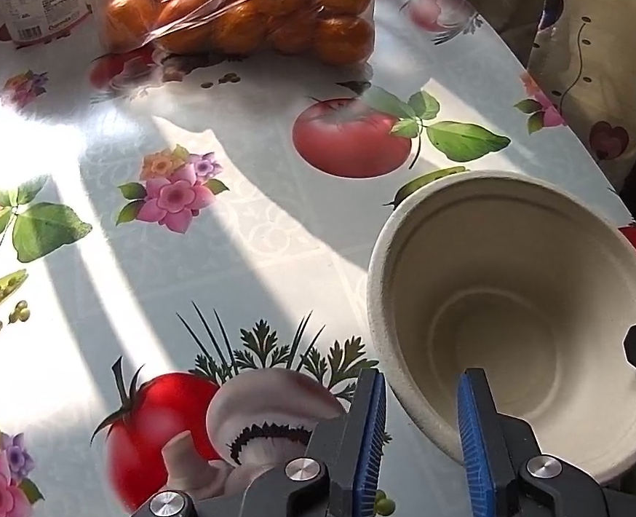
straight-line distance pixel (273, 377) to the beige bowl located at (522, 319) (centimetres)	11
tabletop (x, y)	(56, 159)
